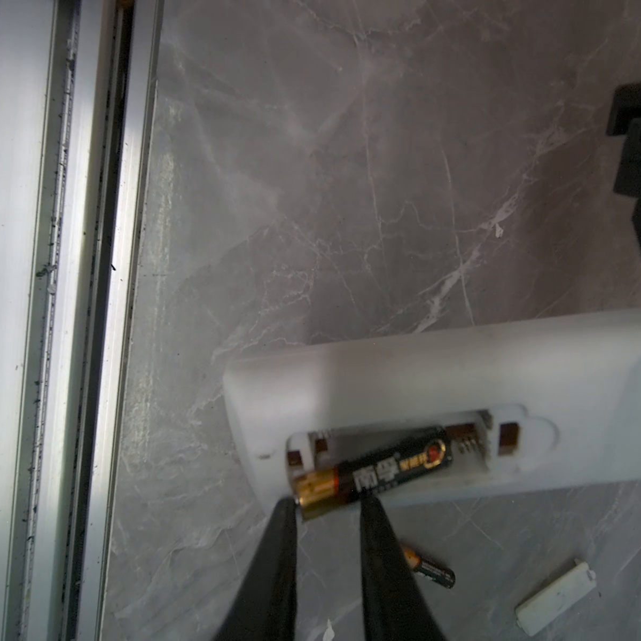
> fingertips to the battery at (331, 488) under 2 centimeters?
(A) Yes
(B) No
(A) Yes
